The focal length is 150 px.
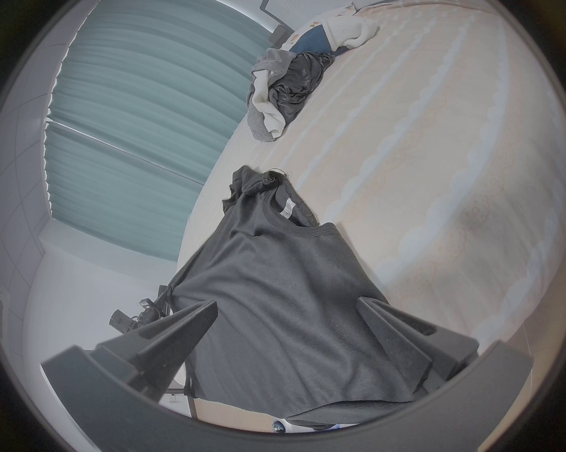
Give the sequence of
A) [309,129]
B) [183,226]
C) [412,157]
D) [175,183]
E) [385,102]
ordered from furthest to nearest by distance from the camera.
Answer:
[183,226] > [175,183] > [309,129] > [385,102] > [412,157]

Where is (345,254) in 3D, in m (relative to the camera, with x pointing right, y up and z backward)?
(0.049, -0.022, -0.112)

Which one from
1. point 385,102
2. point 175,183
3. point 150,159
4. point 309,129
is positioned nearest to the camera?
point 385,102

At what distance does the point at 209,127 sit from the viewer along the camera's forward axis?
1.252m

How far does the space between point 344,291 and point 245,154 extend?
1.627ft

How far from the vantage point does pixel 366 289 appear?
3.57 inches

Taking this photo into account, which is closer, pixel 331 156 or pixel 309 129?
pixel 331 156

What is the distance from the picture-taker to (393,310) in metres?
0.063

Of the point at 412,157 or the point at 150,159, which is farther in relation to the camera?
the point at 150,159

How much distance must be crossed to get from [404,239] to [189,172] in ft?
6.215

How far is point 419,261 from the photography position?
0.078m

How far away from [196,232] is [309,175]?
0.733 m

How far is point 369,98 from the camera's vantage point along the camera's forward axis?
146 millimetres

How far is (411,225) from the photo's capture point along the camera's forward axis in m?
0.088

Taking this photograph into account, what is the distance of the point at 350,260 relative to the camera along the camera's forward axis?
0.108m

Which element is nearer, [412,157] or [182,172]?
[412,157]

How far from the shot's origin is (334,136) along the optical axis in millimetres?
178

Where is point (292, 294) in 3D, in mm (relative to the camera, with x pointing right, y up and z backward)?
(9, -59, -127)

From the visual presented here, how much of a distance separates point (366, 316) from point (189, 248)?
0.889 meters

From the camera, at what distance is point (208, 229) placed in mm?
527

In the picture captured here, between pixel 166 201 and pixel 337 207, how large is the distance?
2.116m

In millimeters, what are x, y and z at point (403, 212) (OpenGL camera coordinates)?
(90, 10, -95)

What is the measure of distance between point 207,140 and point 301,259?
1687 mm
